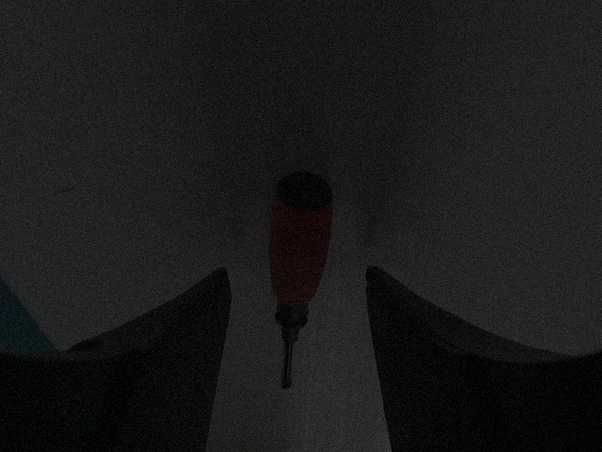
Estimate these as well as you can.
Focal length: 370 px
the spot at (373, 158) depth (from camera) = 13 cm
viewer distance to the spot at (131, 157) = 13 cm
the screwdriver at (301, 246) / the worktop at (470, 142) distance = 7 cm
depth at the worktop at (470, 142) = 12 cm
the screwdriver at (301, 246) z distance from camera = 13 cm
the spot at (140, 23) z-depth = 10 cm
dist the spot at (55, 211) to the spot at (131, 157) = 5 cm
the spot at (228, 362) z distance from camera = 22 cm
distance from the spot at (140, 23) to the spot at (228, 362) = 19 cm
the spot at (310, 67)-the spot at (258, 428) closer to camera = The spot at (310, 67)
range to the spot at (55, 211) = 15 cm
